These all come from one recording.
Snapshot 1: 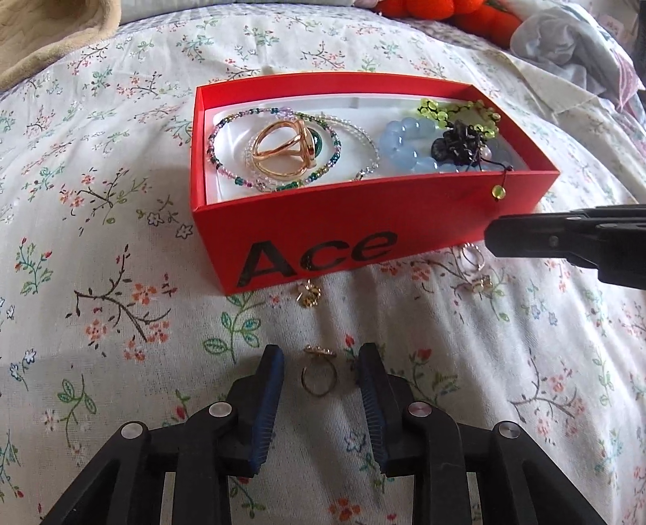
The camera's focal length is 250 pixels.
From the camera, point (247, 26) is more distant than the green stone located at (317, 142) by 5.6 inches.
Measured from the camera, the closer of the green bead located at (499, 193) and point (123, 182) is the green bead located at (499, 193).
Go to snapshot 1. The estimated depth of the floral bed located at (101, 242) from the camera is 4.9 inches.
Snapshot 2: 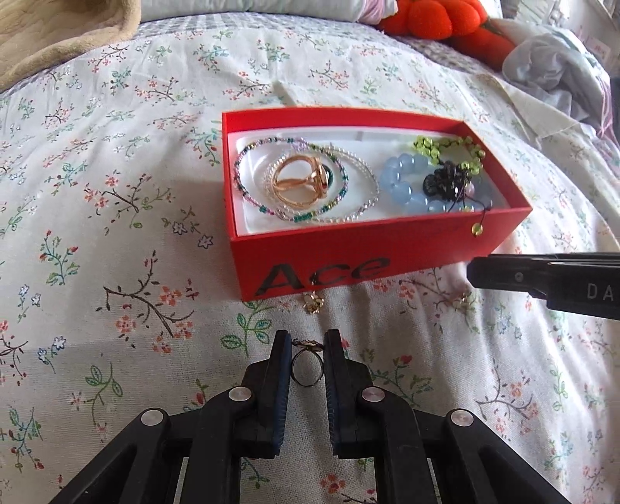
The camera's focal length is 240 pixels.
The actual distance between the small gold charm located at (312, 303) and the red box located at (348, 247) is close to 1.7 inches.
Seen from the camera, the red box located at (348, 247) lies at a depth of 4.9 inches.
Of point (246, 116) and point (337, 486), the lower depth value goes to point (337, 486).
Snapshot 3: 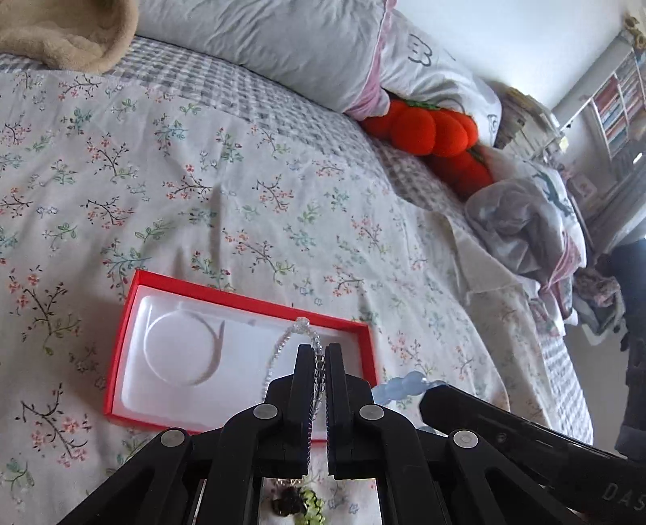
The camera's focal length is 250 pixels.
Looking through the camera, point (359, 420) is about 2.9 inches away.
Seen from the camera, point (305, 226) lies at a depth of 15.4 inches.
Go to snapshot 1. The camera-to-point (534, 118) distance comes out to 12.0 inches.
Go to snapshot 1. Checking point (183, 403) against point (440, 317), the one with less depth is point (183, 403).
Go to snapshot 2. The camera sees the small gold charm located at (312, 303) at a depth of 5.9 inches.
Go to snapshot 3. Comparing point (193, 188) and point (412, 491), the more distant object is point (193, 188).
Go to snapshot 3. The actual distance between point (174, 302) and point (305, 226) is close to 9.6 inches.
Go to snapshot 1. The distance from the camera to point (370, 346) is 4.3 inches.
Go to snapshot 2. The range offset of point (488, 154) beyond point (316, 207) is 1.2 inches.
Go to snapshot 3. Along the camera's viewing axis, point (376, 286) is 14.6 inches out.
